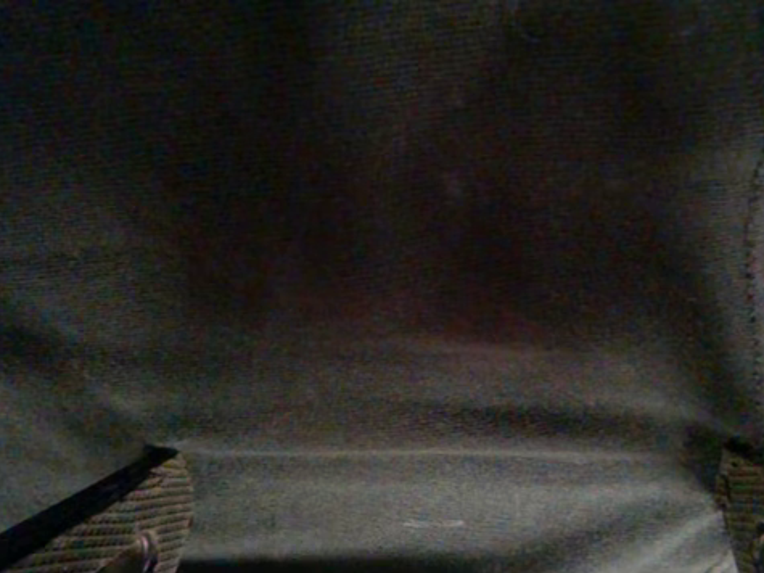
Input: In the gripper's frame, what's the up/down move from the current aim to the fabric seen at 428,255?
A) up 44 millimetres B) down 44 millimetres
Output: A) up 44 millimetres
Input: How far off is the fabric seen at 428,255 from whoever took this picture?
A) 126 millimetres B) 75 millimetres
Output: B) 75 millimetres
